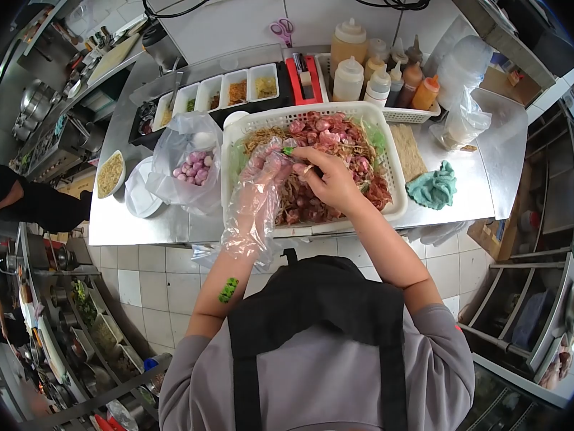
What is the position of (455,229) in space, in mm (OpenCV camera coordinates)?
(519, 40, 530)

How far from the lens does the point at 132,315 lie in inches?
52.38

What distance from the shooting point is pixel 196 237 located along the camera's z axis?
50.8cm

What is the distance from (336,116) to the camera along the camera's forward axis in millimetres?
425

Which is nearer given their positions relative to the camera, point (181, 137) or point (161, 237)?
point (181, 137)

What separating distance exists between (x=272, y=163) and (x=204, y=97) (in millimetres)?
386

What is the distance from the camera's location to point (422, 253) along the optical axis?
3.746 feet

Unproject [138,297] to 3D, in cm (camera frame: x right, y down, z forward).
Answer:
(-116.5, 64.0, 135.7)

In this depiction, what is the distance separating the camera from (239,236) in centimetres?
32.9

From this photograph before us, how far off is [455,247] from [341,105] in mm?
1228

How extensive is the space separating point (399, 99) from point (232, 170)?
45.2 centimetres

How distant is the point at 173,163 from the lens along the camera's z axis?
1.729 ft

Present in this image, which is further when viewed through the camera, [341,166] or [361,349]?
[341,166]

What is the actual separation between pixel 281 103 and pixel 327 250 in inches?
37.57

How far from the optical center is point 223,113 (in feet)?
1.724

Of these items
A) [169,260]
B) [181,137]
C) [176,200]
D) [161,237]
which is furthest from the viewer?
[169,260]

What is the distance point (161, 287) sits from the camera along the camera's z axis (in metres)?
1.354

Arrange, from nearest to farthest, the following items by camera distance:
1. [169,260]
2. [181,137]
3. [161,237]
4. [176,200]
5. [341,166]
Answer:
1. [341,166]
2. [176,200]
3. [181,137]
4. [161,237]
5. [169,260]

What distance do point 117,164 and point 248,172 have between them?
1.713 ft

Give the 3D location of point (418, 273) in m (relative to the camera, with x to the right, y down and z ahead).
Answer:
(0.233, 0.101, 0.331)

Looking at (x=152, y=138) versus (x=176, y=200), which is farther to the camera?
(x=152, y=138)

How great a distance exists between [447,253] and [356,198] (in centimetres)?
122.0

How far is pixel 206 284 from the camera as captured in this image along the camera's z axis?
0.359 metres
